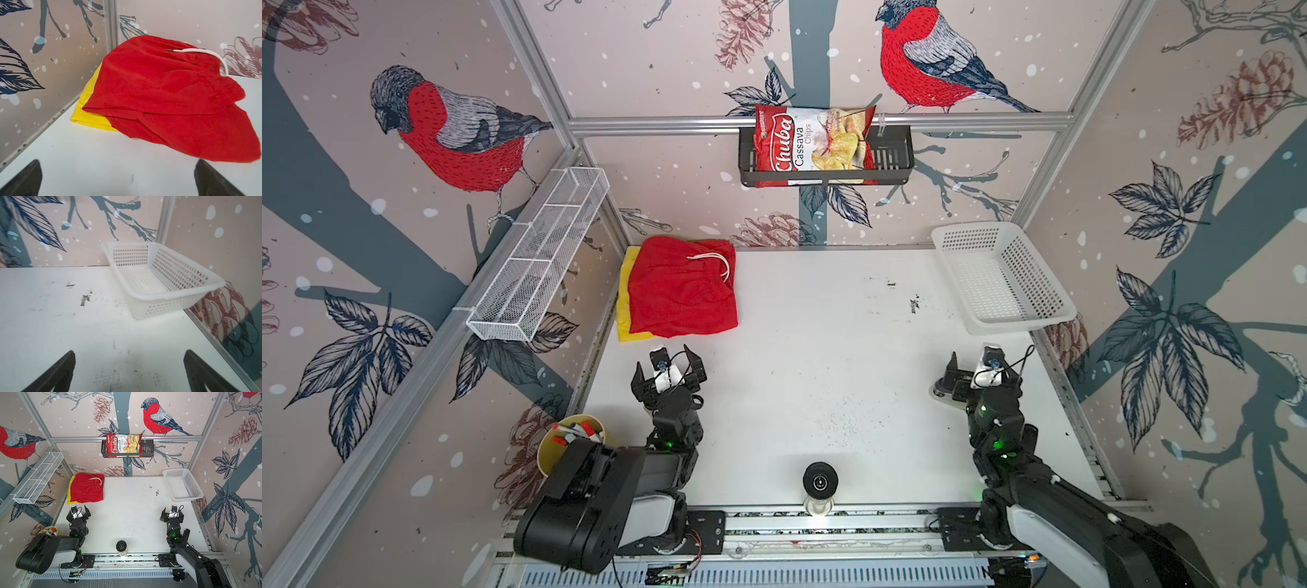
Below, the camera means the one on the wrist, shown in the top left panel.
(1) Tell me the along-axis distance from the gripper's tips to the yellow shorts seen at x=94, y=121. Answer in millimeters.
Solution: Approximately 167 millimeters.
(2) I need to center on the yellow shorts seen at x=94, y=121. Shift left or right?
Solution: Should be left.
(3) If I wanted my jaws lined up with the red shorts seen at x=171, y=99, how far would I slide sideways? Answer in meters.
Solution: 0.091 meters to the right, more or less.
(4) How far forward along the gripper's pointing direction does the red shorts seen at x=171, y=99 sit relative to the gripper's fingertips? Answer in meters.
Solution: Estimated 0.145 meters.
